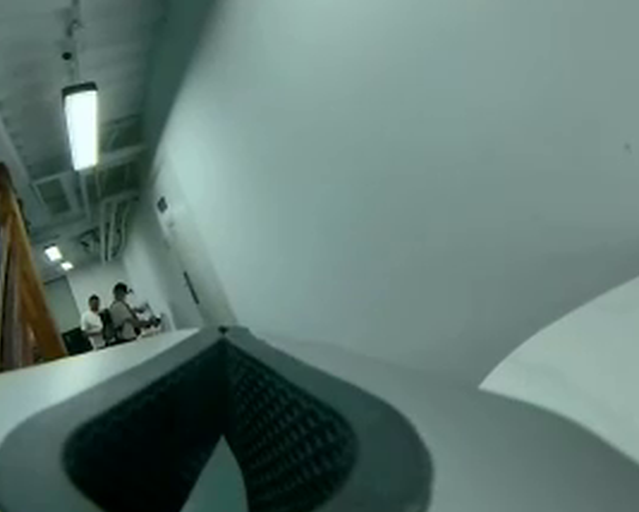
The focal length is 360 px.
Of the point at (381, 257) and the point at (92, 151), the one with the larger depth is the point at (92, 151).
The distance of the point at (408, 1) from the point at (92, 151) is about 2.41 m.
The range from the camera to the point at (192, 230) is 2.71 m.
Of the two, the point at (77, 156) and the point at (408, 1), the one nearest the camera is the point at (408, 1).
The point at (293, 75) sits 1.15 m from the camera.
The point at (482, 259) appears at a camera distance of 0.95 m.
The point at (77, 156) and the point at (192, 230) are 1.06 m apart.
